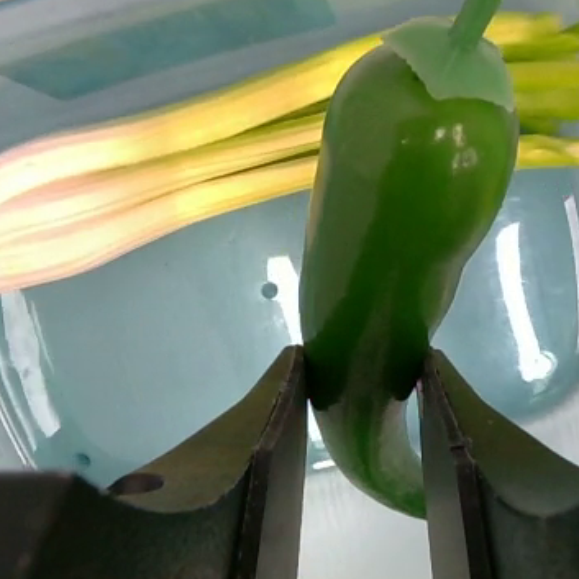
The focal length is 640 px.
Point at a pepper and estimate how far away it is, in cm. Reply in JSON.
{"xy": [417, 159], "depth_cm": 9.4}
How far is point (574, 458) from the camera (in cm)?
32.0
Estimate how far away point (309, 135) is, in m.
0.272
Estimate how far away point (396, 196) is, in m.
0.098
